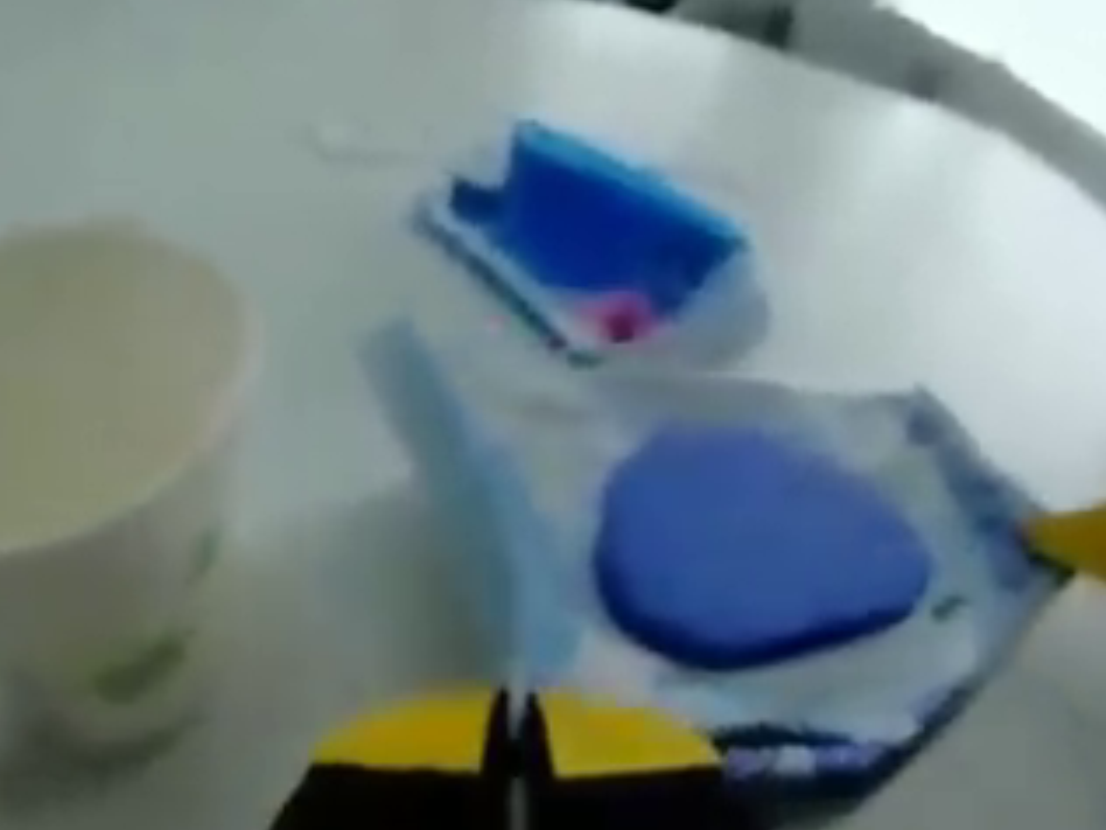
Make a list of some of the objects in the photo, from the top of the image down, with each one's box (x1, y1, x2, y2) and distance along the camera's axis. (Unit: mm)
- blue open package: [416, 119, 766, 364], 292 mm
- blue oval sponge: [595, 424, 931, 672], 160 mm

